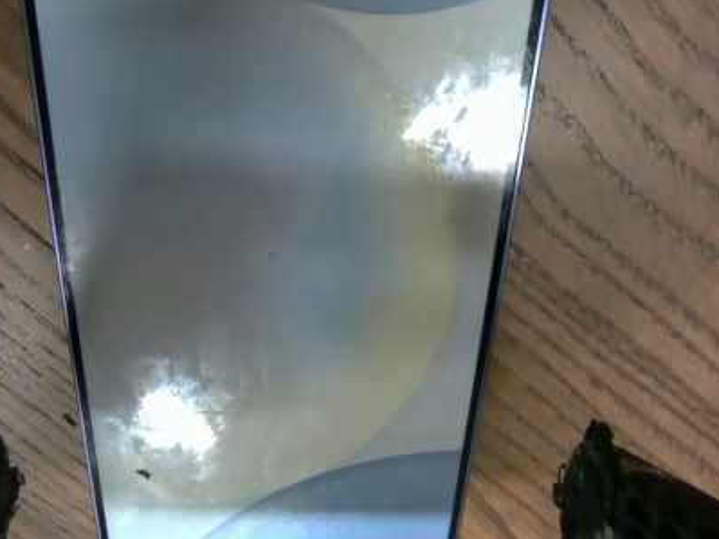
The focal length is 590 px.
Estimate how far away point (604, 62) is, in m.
0.097
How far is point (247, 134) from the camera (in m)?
0.090
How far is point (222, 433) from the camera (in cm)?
11.1
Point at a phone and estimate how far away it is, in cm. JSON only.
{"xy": [287, 78], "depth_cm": 8.7}
